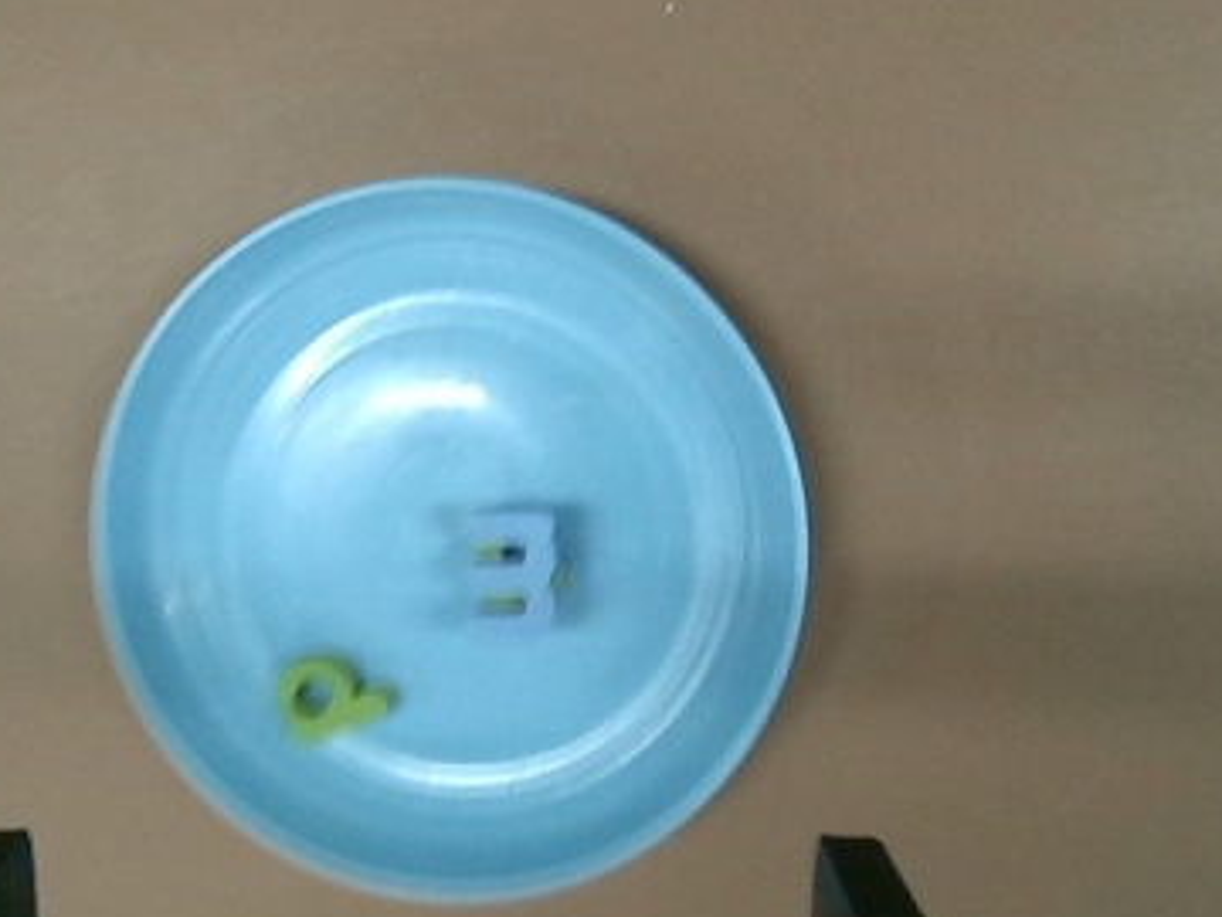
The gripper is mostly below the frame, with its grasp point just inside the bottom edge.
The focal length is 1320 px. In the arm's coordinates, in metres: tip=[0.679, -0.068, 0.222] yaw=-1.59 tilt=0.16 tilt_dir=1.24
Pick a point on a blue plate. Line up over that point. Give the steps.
Blue plate: pixel (446, 534)
Going straight down, the gripper lands at: (586, 597)
Offset right in the picture ≈ -0.040 m
Offset up in the picture ≈ 0.018 m
Picture right, in the arm's axes = (cos(yaw), sin(yaw)) = (cos(-1.59), sin(-1.59)) = (-0.019, -1.000)
Picture up, in the arm's axes = (-sin(yaw), cos(yaw)) = (1.000, -0.019)
Move = offset right · picture right + offset up · picture up = -0.040 · (-0.019, -1.000) + 0.018 · (1.000, -0.019) = (0.019, 0.040) m
New position = tip + move = (0.679, -0.068) + (0.019, 0.040) = (0.698, -0.028) m
Distance to move = √(0.019² + 0.040²) = 0.044 m
Lined up before the move (within 0.02 m)? 0.044 ≥ 0.02, so no
